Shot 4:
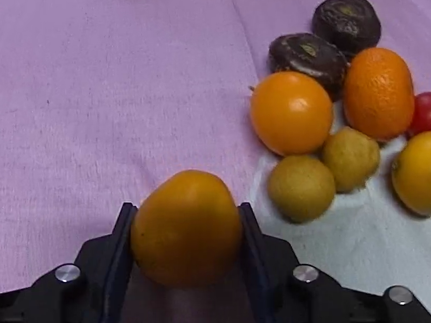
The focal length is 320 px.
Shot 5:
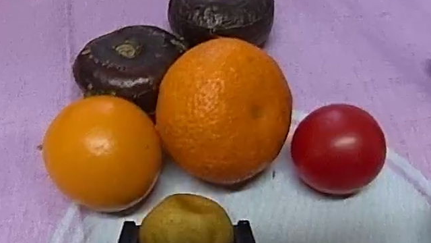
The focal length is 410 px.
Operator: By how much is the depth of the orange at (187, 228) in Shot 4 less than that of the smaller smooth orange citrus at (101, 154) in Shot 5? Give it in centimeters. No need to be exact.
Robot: 2
